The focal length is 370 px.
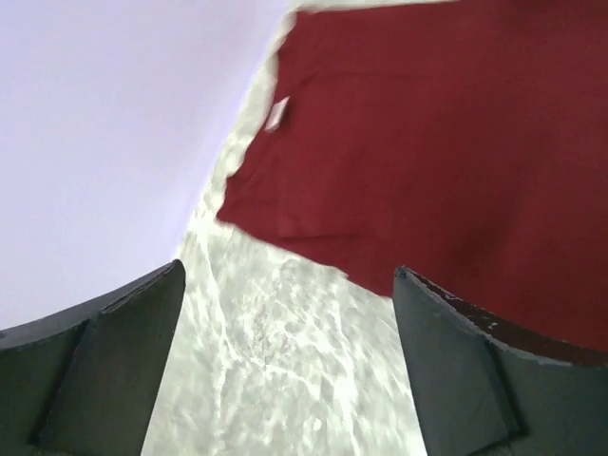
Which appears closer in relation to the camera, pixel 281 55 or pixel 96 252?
pixel 96 252

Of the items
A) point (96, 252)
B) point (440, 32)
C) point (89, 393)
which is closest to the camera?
point (89, 393)

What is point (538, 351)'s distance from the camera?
7.0cm

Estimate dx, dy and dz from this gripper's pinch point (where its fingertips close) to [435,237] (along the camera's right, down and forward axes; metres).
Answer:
(0.113, -0.012, 0.149)

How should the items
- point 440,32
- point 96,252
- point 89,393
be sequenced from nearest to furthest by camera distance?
point 89,393, point 440,32, point 96,252

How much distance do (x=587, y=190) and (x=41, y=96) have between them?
0.44m

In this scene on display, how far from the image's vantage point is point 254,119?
17.91 inches

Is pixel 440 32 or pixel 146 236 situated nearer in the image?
pixel 440 32

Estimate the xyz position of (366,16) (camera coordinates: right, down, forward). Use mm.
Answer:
(66, -224, 386)

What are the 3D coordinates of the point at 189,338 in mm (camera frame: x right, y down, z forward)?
(-133, 127, 434)

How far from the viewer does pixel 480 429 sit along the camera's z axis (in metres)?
0.08

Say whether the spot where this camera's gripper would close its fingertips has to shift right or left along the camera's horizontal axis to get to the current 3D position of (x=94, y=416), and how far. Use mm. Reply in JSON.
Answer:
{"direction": "left", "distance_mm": 43}

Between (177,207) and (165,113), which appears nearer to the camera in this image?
(165,113)

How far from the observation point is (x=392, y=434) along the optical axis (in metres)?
0.29

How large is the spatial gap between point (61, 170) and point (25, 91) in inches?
2.91

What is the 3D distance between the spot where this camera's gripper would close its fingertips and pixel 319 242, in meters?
0.21

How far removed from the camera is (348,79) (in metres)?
0.38

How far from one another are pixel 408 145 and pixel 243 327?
245 millimetres

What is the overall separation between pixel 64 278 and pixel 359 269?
1.034ft

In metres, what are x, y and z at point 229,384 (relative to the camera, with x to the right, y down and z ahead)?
(-0.077, 0.161, 0.388)

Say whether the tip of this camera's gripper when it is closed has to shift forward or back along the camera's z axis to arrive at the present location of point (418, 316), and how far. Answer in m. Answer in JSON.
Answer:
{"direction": "back", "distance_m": 0.032}

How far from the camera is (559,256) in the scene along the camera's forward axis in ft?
0.82

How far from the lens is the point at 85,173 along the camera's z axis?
1.226 feet

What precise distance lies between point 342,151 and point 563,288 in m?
0.22

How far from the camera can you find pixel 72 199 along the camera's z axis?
0.38 m

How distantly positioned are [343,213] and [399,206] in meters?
0.05

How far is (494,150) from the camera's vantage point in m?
0.29
